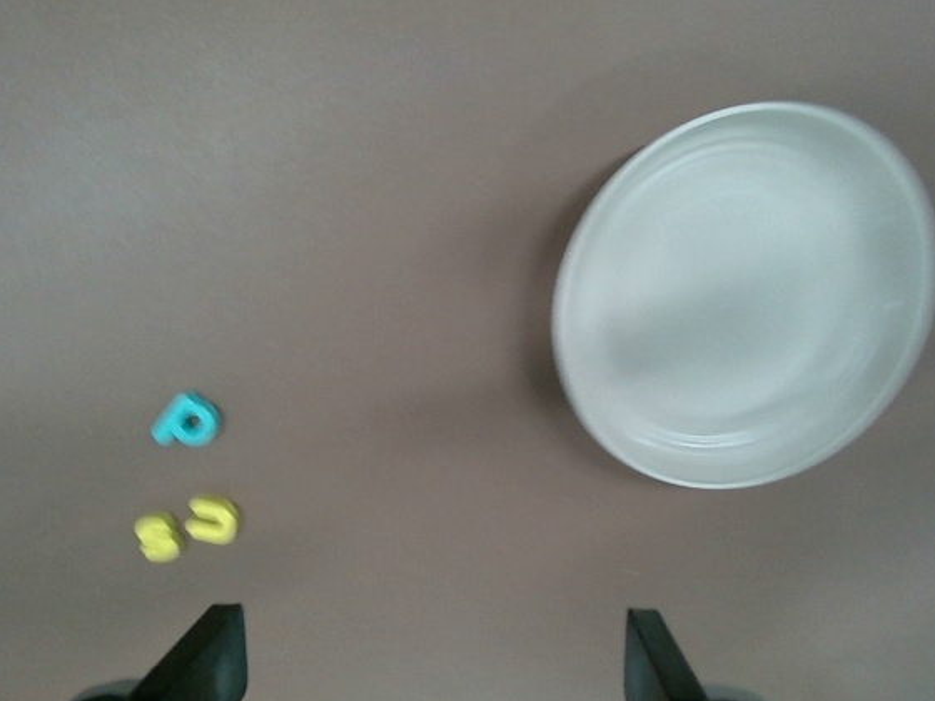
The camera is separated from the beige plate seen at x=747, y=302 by 34.4 cm.
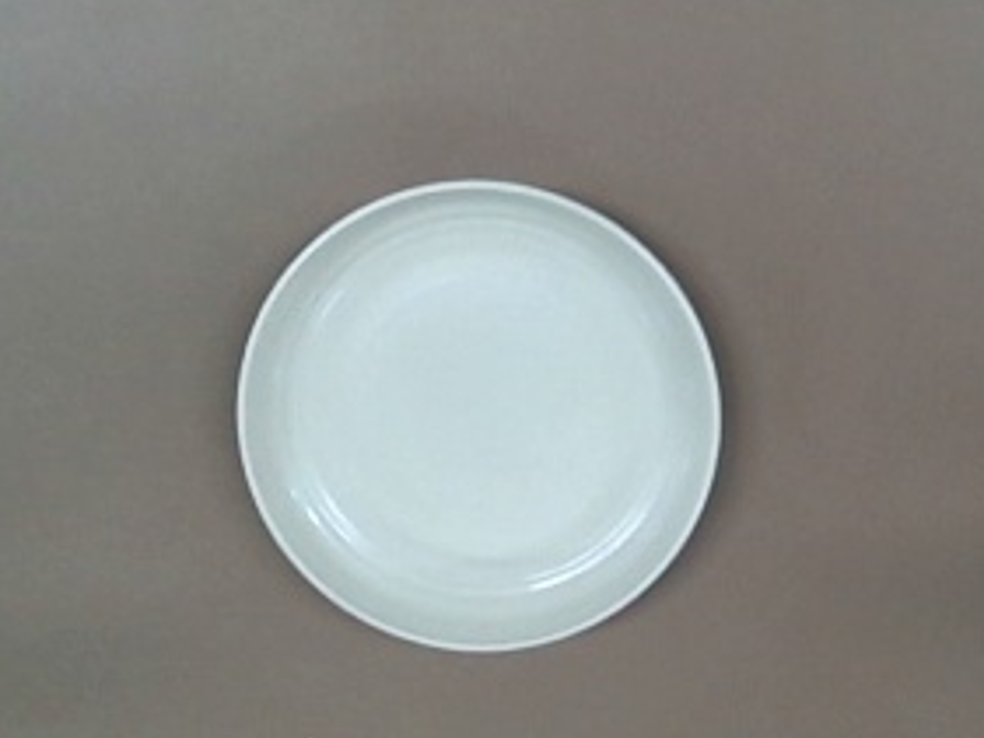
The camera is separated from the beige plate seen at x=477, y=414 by 57.5 cm.
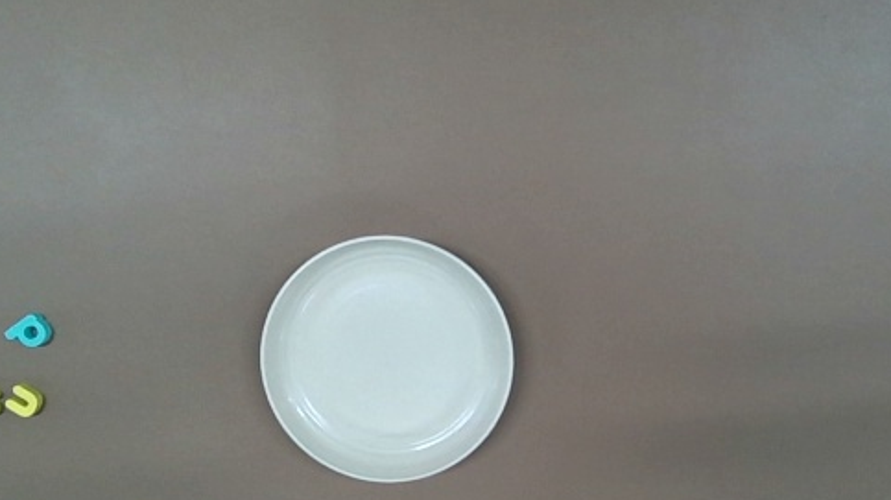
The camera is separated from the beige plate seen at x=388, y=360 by 57.8 cm.
